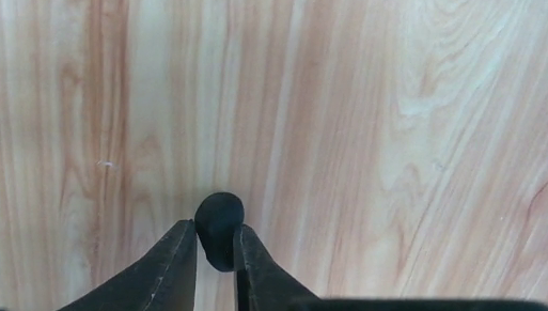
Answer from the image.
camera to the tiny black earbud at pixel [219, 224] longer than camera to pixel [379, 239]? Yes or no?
No.
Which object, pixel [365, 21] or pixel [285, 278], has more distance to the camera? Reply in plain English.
Comparing how far pixel [365, 21] and pixel [285, 278] are from the camera, the farther is pixel [365, 21].
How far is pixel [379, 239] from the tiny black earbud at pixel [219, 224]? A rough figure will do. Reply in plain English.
In the real scene, pixel [379, 239] and the tiny black earbud at pixel [219, 224] are separated by 75 mm, point to point.
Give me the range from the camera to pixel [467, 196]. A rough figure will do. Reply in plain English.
The camera depth at pixel [467, 196] is 197 mm.
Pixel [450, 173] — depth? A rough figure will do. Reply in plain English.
The camera depth at pixel [450, 173] is 188 mm.
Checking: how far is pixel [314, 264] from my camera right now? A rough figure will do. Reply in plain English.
The z-distance from the camera to pixel [314, 264] is 183 mm.
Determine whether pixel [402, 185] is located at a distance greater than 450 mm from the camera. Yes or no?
No.
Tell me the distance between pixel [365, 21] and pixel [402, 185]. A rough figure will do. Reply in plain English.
The distance of pixel [365, 21] from pixel [402, 185] is about 67 mm.
